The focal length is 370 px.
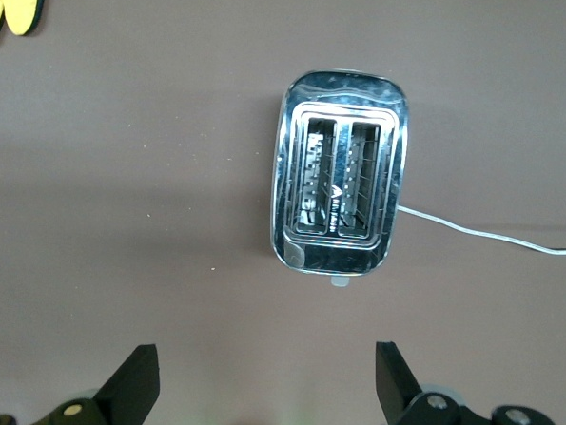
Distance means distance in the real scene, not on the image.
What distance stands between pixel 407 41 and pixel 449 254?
0.359 m

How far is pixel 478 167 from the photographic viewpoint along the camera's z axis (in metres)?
0.602

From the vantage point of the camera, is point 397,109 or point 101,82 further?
point 101,82

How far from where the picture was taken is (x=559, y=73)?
0.570 m

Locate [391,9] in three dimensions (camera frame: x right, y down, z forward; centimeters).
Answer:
(16.8, -31.5, 56.3)

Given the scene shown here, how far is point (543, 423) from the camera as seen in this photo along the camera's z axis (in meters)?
0.091

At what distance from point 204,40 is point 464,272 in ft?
1.912

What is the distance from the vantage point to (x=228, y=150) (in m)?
0.611

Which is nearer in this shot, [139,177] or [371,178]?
[371,178]

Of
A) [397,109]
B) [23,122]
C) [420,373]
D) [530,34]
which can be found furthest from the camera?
[420,373]

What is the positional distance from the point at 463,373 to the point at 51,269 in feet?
2.542

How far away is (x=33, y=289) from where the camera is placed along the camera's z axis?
26.29 inches

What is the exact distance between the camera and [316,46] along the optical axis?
1.891 ft

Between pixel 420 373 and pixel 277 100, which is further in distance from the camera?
pixel 420 373

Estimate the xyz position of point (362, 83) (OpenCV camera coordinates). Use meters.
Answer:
(0.091, -0.147, 0.417)

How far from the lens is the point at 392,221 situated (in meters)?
0.448

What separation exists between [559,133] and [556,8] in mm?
191

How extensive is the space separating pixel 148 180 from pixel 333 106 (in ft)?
1.165

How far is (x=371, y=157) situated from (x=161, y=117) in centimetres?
35.6

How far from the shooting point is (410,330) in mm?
659

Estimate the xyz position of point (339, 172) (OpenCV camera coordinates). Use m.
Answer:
(0.067, -0.047, 0.437)

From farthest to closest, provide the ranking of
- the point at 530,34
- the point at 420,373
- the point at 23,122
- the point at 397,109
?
the point at 420,373 → the point at 23,122 → the point at 530,34 → the point at 397,109

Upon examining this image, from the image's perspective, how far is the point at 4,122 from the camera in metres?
0.614
